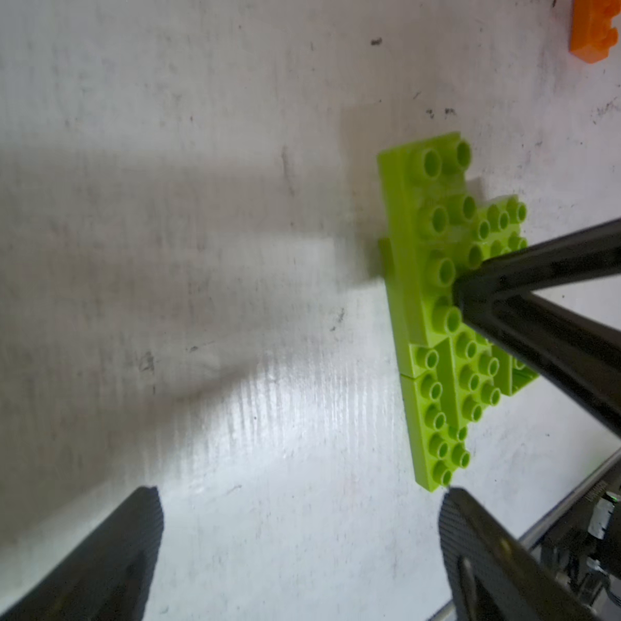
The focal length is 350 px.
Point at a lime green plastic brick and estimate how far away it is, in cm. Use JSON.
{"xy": [446, 231], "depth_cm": 13.4}
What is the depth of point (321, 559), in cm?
15.7
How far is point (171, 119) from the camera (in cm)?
10.2
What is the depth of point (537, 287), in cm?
11.9
